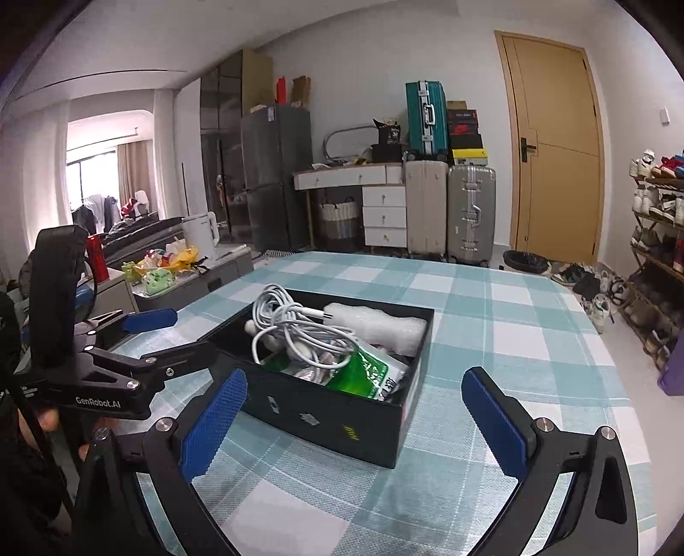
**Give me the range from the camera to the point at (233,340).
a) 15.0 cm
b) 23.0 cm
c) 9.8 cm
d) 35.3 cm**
b)

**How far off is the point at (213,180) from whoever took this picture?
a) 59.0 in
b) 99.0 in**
b)

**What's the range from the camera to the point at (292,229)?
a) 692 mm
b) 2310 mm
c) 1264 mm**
b)

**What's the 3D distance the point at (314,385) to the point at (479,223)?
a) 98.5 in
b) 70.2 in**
b)

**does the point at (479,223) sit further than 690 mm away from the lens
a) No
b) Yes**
b)

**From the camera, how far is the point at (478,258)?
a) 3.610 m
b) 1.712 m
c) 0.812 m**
b)

